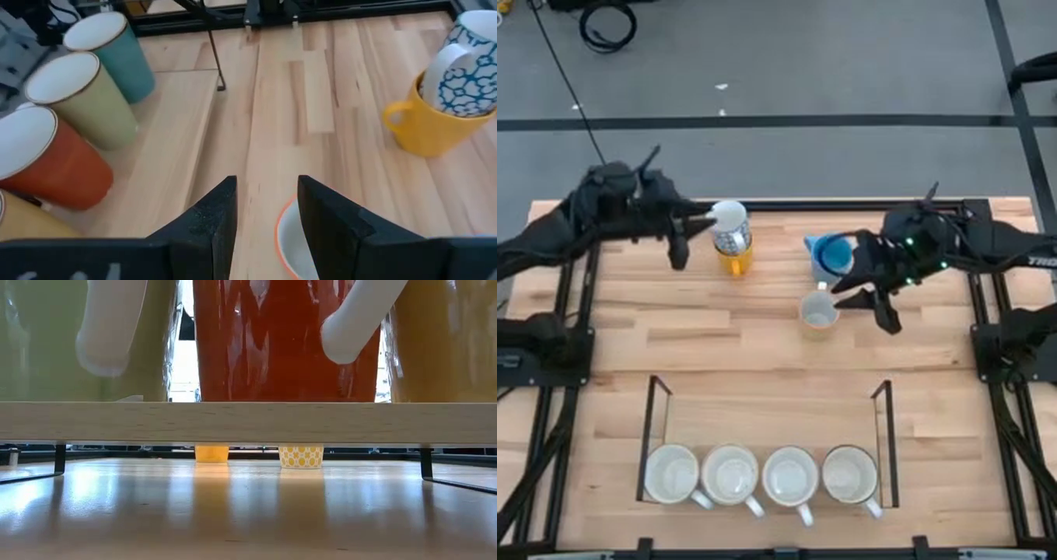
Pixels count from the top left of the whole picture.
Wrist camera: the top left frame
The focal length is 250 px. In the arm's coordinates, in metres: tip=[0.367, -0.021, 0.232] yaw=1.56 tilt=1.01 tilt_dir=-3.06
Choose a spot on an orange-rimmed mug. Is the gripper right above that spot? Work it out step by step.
Orange-rimmed mug: at (289, 241)
Where the gripper would land: (284, 277)
Error right in the image ≈ 0.010 m
Error up in the image ≈ 0.040 m
Image right, in the arm's axes = (cos(yaw), sin(yaw)) = (cos(1.56), sin(1.56)) = (0.011, 1.000)
Image up, in the arm's axes = (-sin(yaw), cos(yaw)) = (-1.000, 0.011)
Move = error right × image right + error up × image up = 0.010 × (0.011, 1.000) + 0.040 × (-1.000, 0.011) = (-0.040, 0.010) m
Goal = tip + move = (0.367, -0.021) + (-0.040, 0.010) = (0.327, -0.011) m
Length of the move = √((-0.040)² + 0.010²) = 0.041 m
Lined up (within 0.02 m)? 0.041 ≥ 0.02, so no
